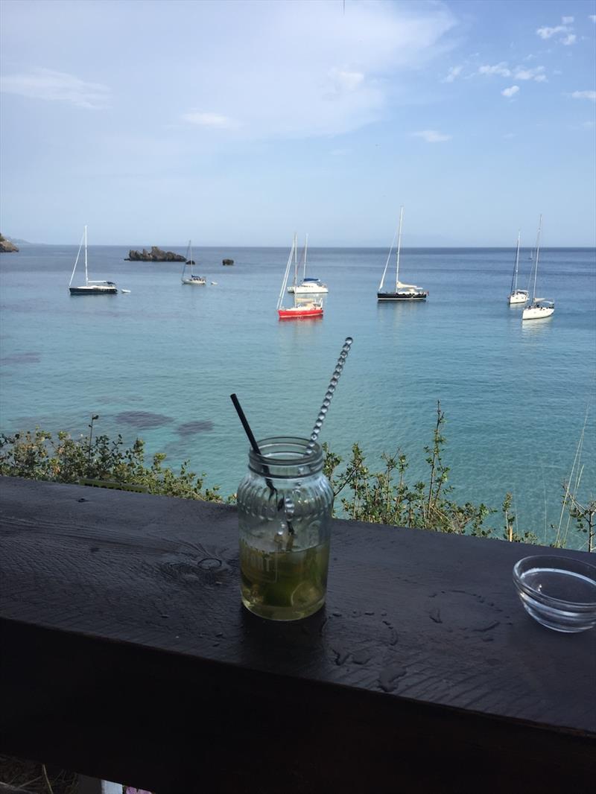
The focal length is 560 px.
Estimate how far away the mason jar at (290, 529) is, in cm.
56.2
